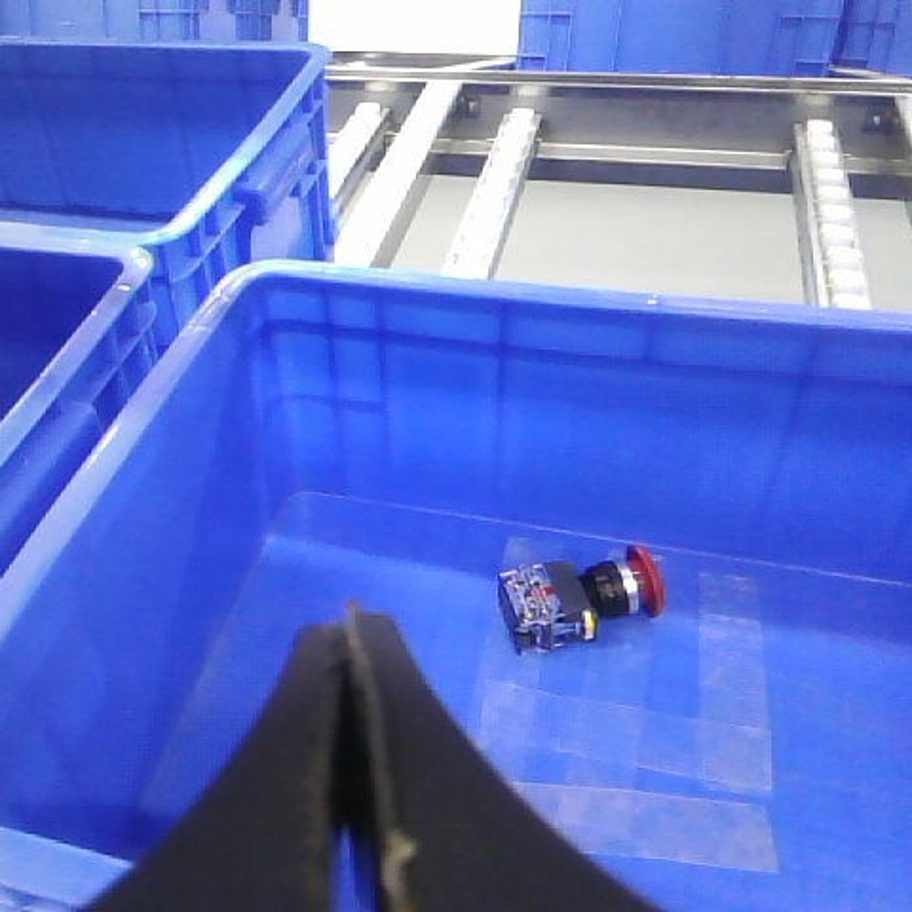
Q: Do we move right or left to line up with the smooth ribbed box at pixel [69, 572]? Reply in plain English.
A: The lateral correction needed for the smooth ribbed box at pixel [69, 572] is to the left.
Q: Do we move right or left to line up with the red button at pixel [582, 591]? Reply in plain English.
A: The lateral correction needed for the red button at pixel [582, 591] is to the right.
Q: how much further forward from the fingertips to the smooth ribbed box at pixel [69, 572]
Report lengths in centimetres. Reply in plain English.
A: The smooth ribbed box at pixel [69, 572] lies ahead of the gripper tips, along the gripper axis, by 21.4 centimetres.
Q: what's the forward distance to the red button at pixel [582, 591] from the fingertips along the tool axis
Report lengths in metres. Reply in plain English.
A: The red button at pixel [582, 591] lies ahead of the gripper tips, along the gripper axis, by 0.322 metres.
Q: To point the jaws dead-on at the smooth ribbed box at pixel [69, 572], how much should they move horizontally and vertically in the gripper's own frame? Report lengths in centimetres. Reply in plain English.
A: The sideways and vertical offset from the gripper's axis to the smooth ribbed box at pixel [69, 572] is 10.2 centimetres to the left and 10.2 centimetres down.
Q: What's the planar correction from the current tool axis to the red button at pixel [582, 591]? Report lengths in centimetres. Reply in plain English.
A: In the end effector's frame, pointing the fingers straight at the red button at pixel [582, 591] calls for a shift of 12.3 centimetres to the right and 17.1 centimetres down.
